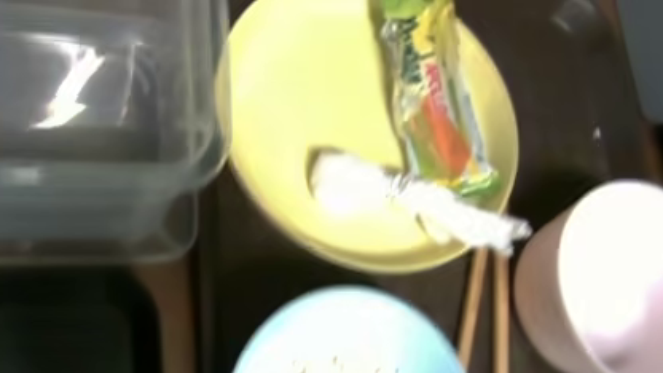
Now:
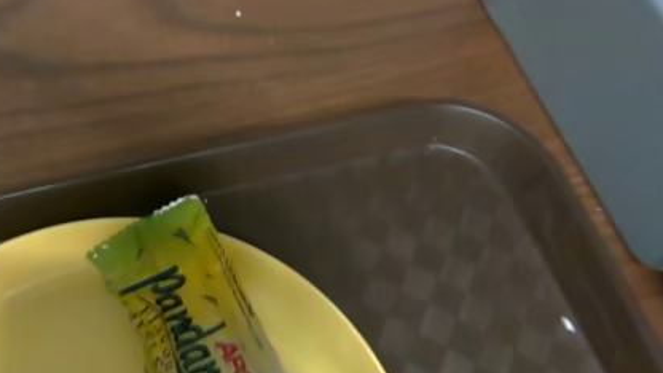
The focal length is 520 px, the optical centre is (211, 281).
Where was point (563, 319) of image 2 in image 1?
[596, 130]
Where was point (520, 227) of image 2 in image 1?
[584, 77]
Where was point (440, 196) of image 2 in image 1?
[544, 46]
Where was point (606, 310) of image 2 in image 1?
[619, 132]
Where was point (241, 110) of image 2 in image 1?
out of view
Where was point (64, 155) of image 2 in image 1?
out of view
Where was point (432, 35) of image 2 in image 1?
out of view
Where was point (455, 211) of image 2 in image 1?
[550, 57]
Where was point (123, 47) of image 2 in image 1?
out of view
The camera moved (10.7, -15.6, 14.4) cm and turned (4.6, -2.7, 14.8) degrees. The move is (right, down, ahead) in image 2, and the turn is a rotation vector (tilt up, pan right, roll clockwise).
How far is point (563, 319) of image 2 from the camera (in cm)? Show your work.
Match in image 1: (596, 130)
Lens distortion: small
Without the rotation = (596, 130) rotated by (-4.6, 2.7, -14.8) degrees = (576, 73)
Disparity in y = 73 - 319 = -246 px
Pixels from centre = 73 - 281 = -208 px
Depth = (focal length × move down - pixels from centre × move ahead) / disparity = (520 × (-15.6) - (-208) × 14.4) / (-246) = (-8112 - (-2995.2)) / (-246) = -5116.8 / (-246) = 20.8 cm
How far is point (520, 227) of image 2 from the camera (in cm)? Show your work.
Match in image 1: (584, 77)
Lens distortion: small
Without the rotation = (584, 77) rotated by (-4.6, 2.7, -14.8) degrees = (548, 27)
Disparity in y = 27 - 227 = -200 px
Pixels from centre = 27 - 281 = -254 px
Depth = (focal length × move down - pixels from centre × move ahead) / disparity = (520 × (-15.6) - (-254) × 14.4) / (-200) = (-8112 - (-3657.6)) / (-200) = -4454.4 / (-200) = 22.3 cm
